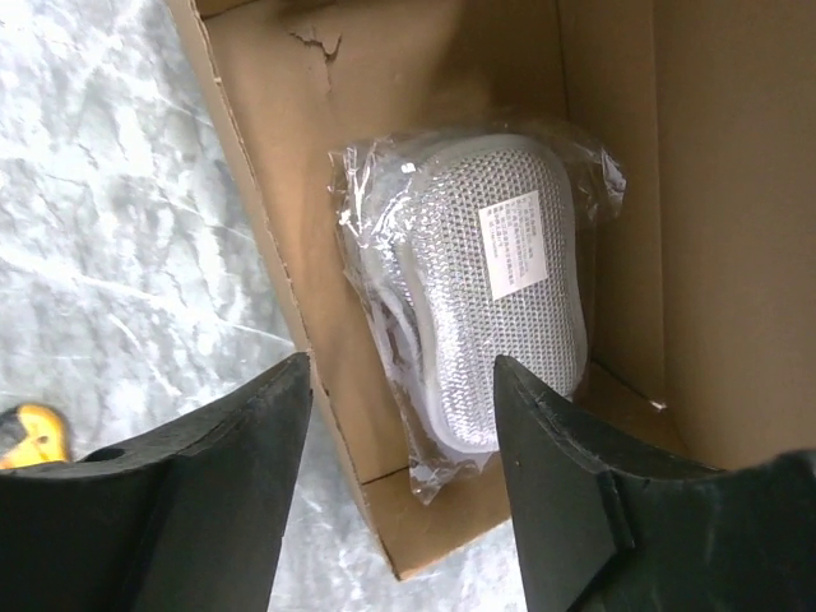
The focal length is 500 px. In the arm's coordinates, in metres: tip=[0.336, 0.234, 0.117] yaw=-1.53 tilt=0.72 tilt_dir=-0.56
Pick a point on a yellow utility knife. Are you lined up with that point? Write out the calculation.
Yellow utility knife: at (32, 427)
Where the gripper would land if lowered straight down: (309, 283)
Offset right in the picture ~ -0.118 m
Offset up in the picture ~ -0.045 m
Picture right, in the arm's axes = (cos(yaw), sin(yaw)) = (cos(-1.53), sin(-1.53)) = (0.041, -0.999)
Picture up, in the arm's axes = (-sin(yaw), cos(yaw)) = (0.999, 0.041)
Move = offset right * picture right + offset up * picture up = -0.118 * (0.041, -0.999) + (-0.045) * (0.999, 0.041) = (-0.050, 0.116) m
Target = tip + move = (0.336, 0.234) + (-0.050, 0.116) = (0.286, 0.350) m
Distance to move = sqrt((-0.050)**2 + 0.116**2) = 0.126 m
Lined up (within 0.02 m)? 0.126 >= 0.02, so no
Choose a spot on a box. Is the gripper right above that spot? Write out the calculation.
Box: at (304, 89)
Where the gripper would land if lowered straight down: (309, 283)
Offset right in the picture ~ 0.003 m
Offset up in the picture ~ 0.086 m
Picture right, in the arm's axes = (cos(yaw), sin(yaw)) = (cos(-1.53), sin(-1.53)) = (0.041, -0.999)
Picture up, in the arm's axes = (-sin(yaw), cos(yaw)) = (0.999, 0.041)
Move = offset right * picture right + offset up * picture up = 0.003 * (0.041, -0.999) + 0.086 * (0.999, 0.041) = (0.086, 0.001) m
Target = tip + move = (0.336, 0.234) + (0.086, 0.001) = (0.422, 0.235) m
Distance to move = sqrt(0.086**2 + 0.001**2) = 0.086 m
Lined up (within 0.02 m)? 0.086 >= 0.02, so no
